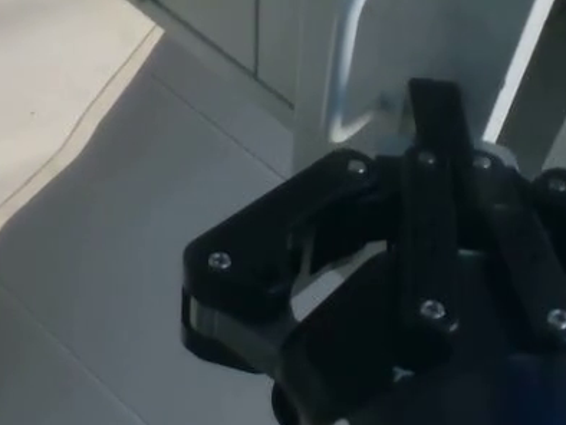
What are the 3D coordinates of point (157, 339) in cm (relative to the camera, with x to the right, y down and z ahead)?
(-18.1, 18.3, 125.8)

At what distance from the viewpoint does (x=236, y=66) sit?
1.515ft

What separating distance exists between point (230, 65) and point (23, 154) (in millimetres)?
234

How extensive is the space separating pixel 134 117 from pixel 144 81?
5.7cm

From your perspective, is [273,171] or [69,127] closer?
[69,127]

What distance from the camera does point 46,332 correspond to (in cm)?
130.2

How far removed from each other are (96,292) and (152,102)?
297 mm

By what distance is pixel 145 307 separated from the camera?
50.14 inches

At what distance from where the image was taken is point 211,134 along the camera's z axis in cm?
130.2

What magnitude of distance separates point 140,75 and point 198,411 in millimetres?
513

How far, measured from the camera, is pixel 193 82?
52.11 inches

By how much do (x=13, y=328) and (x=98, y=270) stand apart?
154 millimetres

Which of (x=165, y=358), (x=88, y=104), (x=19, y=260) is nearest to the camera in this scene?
(x=88, y=104)

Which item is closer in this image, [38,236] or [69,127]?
[69,127]

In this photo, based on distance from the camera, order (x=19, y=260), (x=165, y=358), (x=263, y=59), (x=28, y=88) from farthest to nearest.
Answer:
1. (x=19, y=260)
2. (x=165, y=358)
3. (x=28, y=88)
4. (x=263, y=59)

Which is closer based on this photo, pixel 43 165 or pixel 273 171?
pixel 43 165

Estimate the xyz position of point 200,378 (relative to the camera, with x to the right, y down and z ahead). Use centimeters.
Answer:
(-11.7, 23.4, 123.0)

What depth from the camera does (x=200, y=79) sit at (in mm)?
1321

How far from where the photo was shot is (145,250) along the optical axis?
1.293 m

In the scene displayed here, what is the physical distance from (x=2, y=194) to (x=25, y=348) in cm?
71.9

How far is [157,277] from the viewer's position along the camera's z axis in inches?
50.40

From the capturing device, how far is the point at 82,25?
59.8 cm

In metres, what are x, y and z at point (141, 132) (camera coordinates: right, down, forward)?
(-0.213, -0.120, 1.333)
